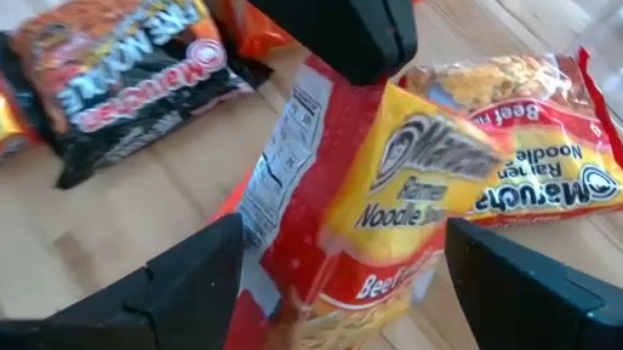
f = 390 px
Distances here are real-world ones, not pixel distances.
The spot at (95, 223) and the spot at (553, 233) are 29.7 centimetres apart.
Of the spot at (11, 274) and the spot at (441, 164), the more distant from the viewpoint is the spot at (11, 274).
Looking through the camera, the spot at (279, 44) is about 26.4 centimetres away.
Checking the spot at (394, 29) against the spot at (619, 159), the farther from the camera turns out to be the spot at (619, 159).
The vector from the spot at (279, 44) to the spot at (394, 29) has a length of 20.7 centimetres.
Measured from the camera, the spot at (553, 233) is 25.6 centimetres away.
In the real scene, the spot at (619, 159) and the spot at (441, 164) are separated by 20.9 centimetres, point to point.
